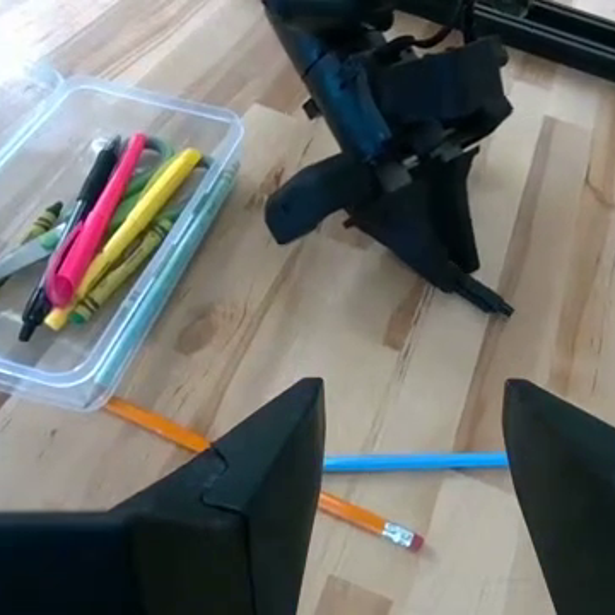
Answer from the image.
Prompt: If a person described the blue pencil @ (417, 460) as being to the left of the black pen @ (96, 176) here, did they make an error?
Response: yes

Prompt: Scrolling through this picture from its upper end, which of the black pen @ (96, 176) or the orange pencil @ (368, 520) do you come across first?
Response: the black pen

Prompt: Working rightmost-first in the camera view, which should be grasped before the other, the blue pencil @ (417, 460) or the yellow pen @ (137, 219)?
Response: the blue pencil

Prompt: Annotating this image, I draw a line starting at the gripper and ending at the yellow pen @ (137, 219). Does it head right or left?
Response: left

Prompt: If x were measured leftward from the right edge, which of the pink pen @ (96, 231) and the image centre would have the higher x, the object or the centre?
Response: the object

